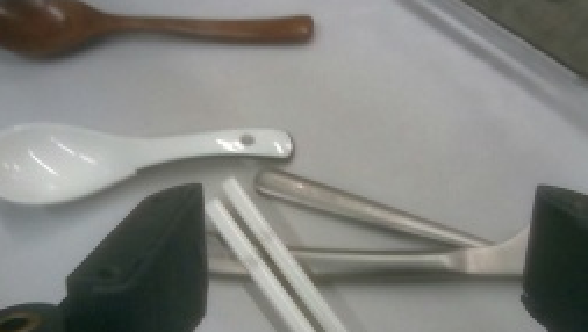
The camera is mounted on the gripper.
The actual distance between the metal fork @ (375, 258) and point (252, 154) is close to 70 mm.
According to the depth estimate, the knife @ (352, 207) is 210 mm from the camera.
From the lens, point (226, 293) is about 201 mm away.
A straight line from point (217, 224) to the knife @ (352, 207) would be 56 mm long.
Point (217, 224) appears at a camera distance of 205 mm.
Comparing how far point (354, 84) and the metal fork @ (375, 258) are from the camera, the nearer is the metal fork @ (375, 258).
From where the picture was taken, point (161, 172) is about 234 mm away.
